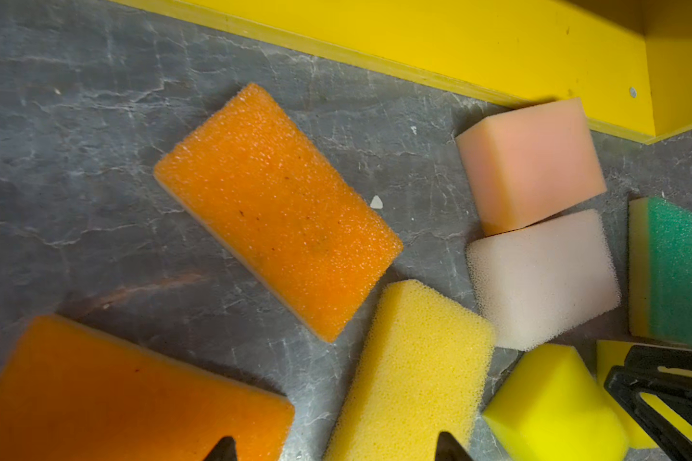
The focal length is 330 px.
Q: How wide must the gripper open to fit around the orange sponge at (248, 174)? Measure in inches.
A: I'd put it at 2.7 in.
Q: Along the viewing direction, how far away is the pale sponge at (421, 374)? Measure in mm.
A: I'd say 178 mm.
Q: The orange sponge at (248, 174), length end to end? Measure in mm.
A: Roughly 114 mm at its longest.
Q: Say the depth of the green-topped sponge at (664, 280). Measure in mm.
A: 277 mm, roughly.
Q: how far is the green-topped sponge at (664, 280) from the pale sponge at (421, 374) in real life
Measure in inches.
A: approx 10.2 in
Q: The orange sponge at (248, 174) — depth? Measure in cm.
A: Its depth is about 16.2 cm.
